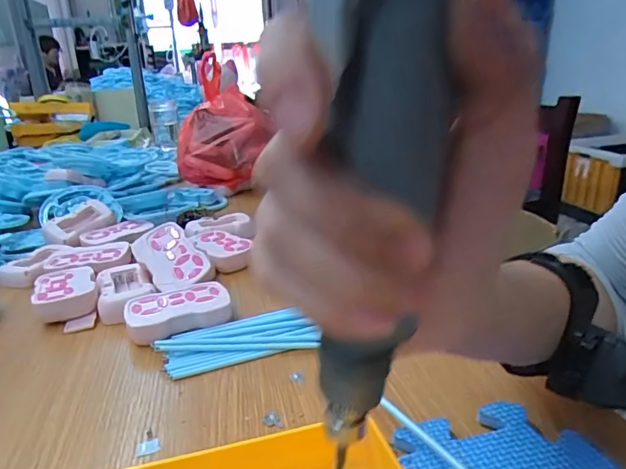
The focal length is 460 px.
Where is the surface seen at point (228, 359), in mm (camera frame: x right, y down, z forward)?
(-64, 95, 347)

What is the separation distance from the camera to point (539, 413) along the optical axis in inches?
11.30

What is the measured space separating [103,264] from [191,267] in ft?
0.370

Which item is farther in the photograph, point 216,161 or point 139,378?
point 216,161

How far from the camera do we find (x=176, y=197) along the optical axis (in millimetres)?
712

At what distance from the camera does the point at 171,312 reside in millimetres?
379

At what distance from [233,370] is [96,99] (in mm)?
1521

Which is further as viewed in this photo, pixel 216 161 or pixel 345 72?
pixel 216 161

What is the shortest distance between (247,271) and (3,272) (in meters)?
0.269

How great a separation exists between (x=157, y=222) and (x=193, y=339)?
0.288m

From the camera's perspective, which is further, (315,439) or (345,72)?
(315,439)

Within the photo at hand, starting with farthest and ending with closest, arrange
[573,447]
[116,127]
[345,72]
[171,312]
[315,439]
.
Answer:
[116,127] → [171,312] → [573,447] → [315,439] → [345,72]

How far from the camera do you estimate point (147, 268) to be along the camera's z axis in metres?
0.449

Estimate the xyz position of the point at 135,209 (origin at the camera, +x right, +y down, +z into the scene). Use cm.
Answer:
(-26.1, -3.7, 66.4)

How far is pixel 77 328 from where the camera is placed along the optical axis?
15.60 inches

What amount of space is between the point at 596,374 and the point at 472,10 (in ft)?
0.639

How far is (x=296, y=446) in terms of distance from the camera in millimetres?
218

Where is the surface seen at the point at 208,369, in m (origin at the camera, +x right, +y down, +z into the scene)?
(-0.077, 0.100, 0.338)

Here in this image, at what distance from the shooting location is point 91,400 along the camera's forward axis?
0.308 m

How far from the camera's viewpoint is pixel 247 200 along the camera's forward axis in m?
0.804

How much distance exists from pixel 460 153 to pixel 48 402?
316mm

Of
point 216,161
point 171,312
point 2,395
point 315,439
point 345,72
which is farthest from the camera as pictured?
point 216,161

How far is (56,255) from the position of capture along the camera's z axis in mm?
505
